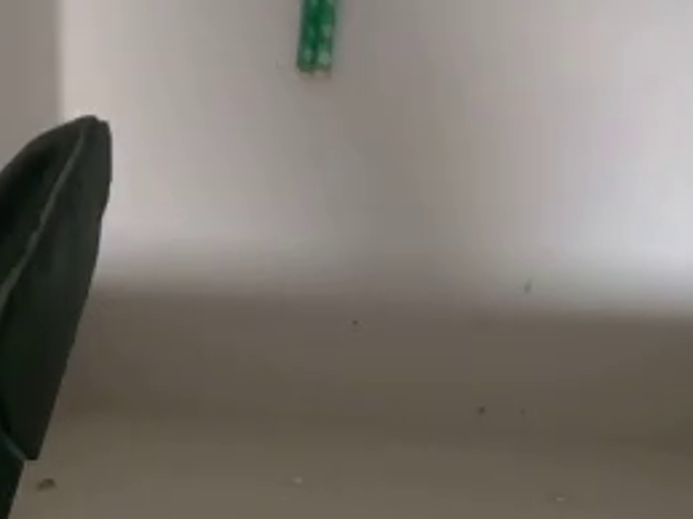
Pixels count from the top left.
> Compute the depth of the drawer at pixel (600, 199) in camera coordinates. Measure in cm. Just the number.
35.5
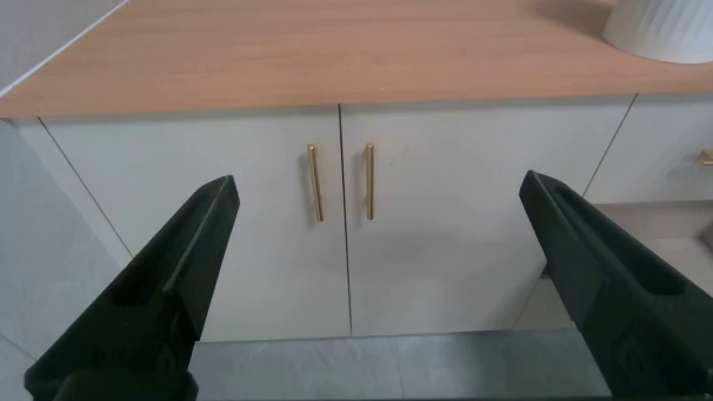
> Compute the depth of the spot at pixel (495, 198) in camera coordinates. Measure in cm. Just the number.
62.6
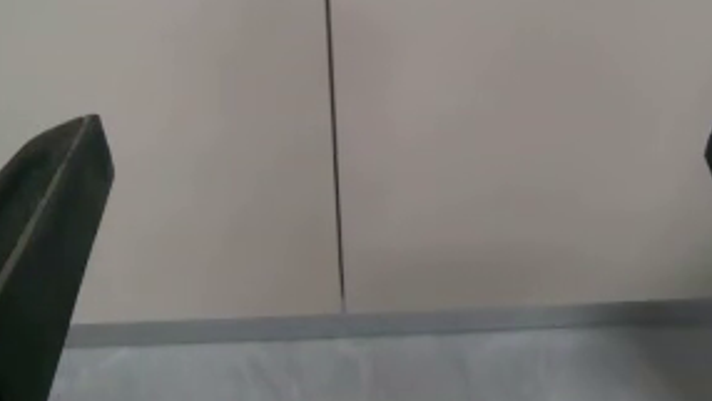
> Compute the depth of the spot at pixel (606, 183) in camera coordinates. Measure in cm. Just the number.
64.8
